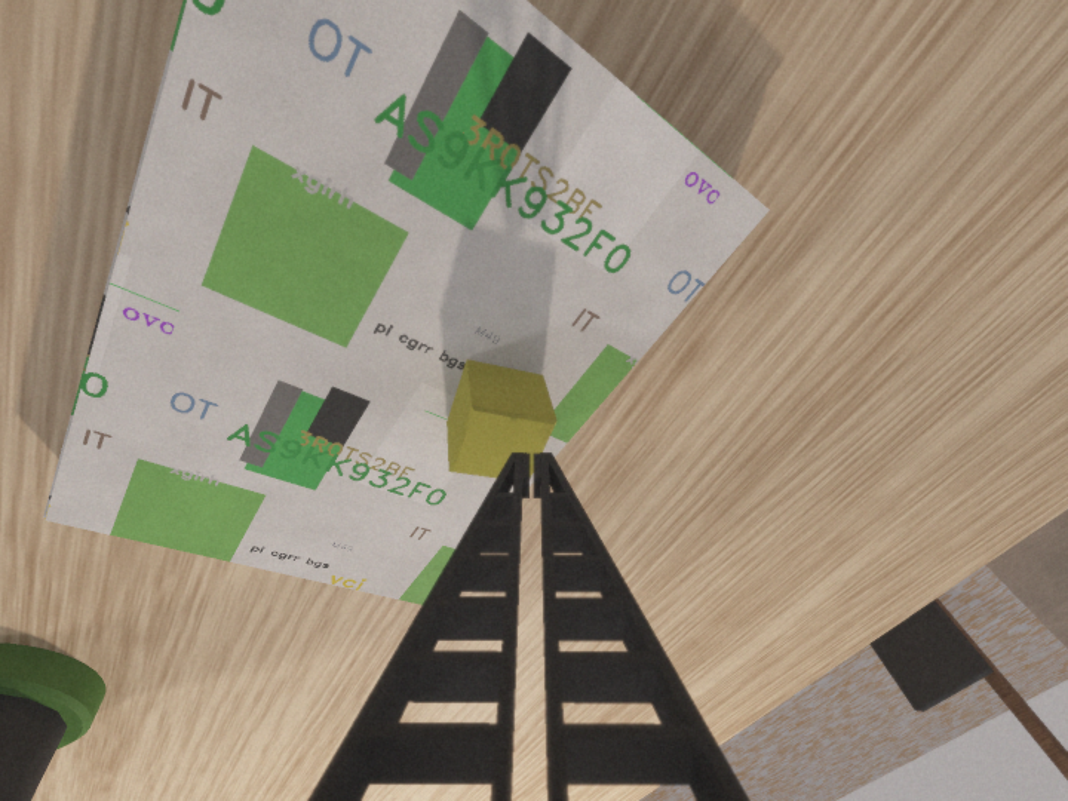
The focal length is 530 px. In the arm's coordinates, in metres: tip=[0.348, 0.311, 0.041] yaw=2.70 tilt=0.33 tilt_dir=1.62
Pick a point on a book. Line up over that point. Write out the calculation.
Book: pixel (370, 276)
Spot straight below the gripper: (527, 444)
Error right in the picture ≈ -0.045 m
Error up in the picture ≈ 0.049 m
Picture right, in the arm's axes = (cos(yaw), sin(yaw)) = (cos(2.70), sin(2.70)) = (-0.904, 0.427)
Picture up, in the arm's axes = (-sin(yaw), cos(yaw)) = (-0.427, -0.904)
Move = error right * picture right + error up * picture up = -0.045 * (-0.904, 0.427) + 0.049 * (-0.427, -0.904) = (0.020, -0.064) m
New position = tip + move = (0.348, 0.311) + (0.020, -0.064) = (0.368, 0.247) m
Length of the move = sqrt(0.020^2 + (-0.064)^2) = 0.067 m
Lined up to begin with (within 0.02 m)? 0.067 >= 0.02, so no
